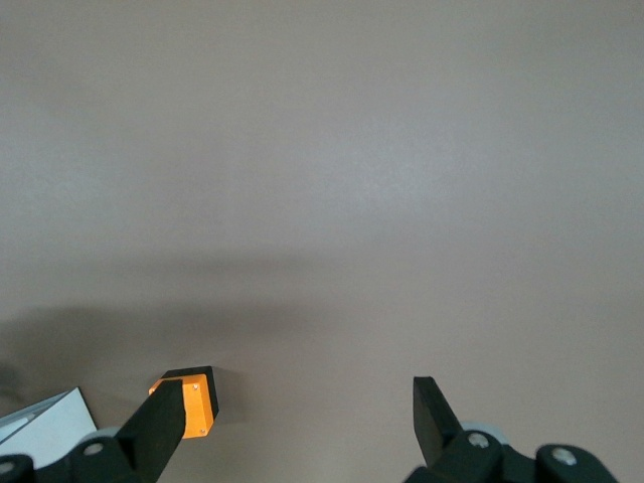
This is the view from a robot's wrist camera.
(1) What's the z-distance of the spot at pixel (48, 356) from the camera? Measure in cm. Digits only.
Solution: 59.6
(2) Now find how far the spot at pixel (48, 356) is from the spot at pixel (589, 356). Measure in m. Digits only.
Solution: 0.833
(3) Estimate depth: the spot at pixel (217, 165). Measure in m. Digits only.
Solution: 0.569
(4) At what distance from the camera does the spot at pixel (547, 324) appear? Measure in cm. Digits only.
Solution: 58.8
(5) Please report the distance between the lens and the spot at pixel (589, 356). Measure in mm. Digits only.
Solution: 592
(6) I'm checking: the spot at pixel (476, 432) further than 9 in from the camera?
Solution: No
